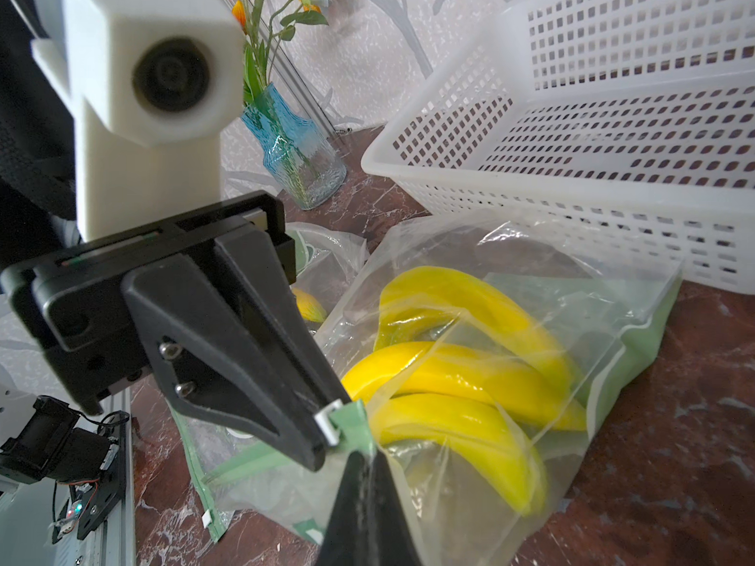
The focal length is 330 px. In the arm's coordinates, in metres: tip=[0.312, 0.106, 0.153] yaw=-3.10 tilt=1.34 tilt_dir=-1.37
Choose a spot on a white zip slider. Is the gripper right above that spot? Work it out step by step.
White zip slider: at (328, 422)
Where the gripper would land: (514, 558)
Error right in the picture ≈ -0.007 m
Error up in the picture ≈ 0.008 m
Picture right, in the arm's axes = (cos(yaw), sin(yaw)) = (cos(-3.10), sin(-3.10)) = (-0.999, -0.042)
Picture up, in the arm's axes = (-sin(yaw), cos(yaw)) = (0.042, -0.999)
Move = error right * picture right + error up * picture up = -0.007 * (-0.999, -0.042) + 0.008 * (0.042, -0.999) = (0.007, -0.008) m
Target = tip + move = (0.312, 0.106) + (0.007, -0.008) = (0.319, 0.098) m
Distance to move = sqrt(0.007^2 + (-0.008)^2) = 0.011 m
Lined up (within 0.02 m)? 0.011 < 0.02, so yes
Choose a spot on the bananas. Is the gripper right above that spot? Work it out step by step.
Bananas: at (454, 378)
Where the gripper would land: (514, 558)
Error right in the picture ≈ 0.008 m (measured in the arm's xy plane; from this camera angle, the point appears left of the landing spot)
Error up in the picture ≈ 0.064 m
Picture right, in the arm's axes = (cos(yaw), sin(yaw)) = (cos(-3.10), sin(-3.10)) = (-0.999, -0.042)
Picture up, in the arm's axes = (-sin(yaw), cos(yaw)) = (0.042, -0.999)
Move = error right * picture right + error up * picture up = 0.008 * (-0.999, -0.042) + 0.064 * (0.042, -0.999) = (-0.005, -0.064) m
Target = tip + move = (0.312, 0.106) + (-0.005, -0.064) = (0.307, 0.042) m
Distance to move = sqrt((-0.005)^2 + (-0.064)^2) = 0.064 m
Lined up (within 0.02 m)? 0.064 >= 0.02, so no
